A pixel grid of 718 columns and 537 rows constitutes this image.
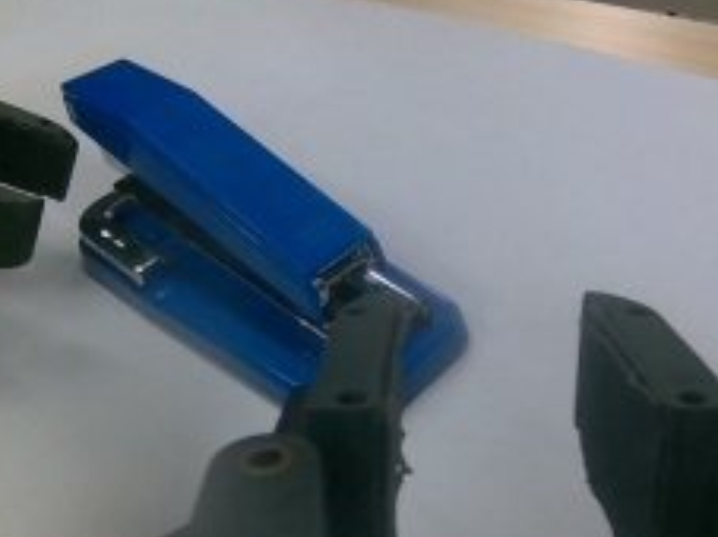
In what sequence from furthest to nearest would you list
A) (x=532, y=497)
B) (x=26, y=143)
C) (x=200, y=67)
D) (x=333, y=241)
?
(x=200, y=67) > (x=26, y=143) > (x=333, y=241) > (x=532, y=497)

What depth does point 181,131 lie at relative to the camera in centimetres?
19.0

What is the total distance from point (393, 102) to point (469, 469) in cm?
18.4

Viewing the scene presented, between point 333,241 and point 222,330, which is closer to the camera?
point 333,241

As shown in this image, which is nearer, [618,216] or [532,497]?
[532,497]

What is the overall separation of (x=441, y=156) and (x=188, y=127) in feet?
0.33

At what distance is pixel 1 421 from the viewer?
0.19 metres

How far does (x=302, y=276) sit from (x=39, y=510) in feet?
0.27

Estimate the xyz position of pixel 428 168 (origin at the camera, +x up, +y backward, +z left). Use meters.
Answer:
(0.036, -0.253, -0.026)

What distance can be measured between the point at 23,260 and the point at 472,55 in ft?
0.70

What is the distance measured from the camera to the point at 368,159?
0.868 ft

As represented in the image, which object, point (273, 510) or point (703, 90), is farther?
point (703, 90)

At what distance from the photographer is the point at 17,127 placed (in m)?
0.21

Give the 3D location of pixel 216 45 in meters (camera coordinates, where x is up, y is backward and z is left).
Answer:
(0.115, -0.371, 0.072)

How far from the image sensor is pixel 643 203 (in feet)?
0.72

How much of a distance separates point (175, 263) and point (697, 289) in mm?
151

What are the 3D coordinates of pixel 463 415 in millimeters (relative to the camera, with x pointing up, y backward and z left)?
(-36, -167, -26)

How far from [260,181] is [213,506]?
0.12 meters

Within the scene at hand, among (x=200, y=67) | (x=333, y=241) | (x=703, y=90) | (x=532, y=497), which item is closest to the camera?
(x=532, y=497)

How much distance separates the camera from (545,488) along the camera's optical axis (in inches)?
5.80

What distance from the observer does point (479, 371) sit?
177 mm

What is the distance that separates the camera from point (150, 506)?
16.3 centimetres

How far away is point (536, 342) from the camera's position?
0.18m
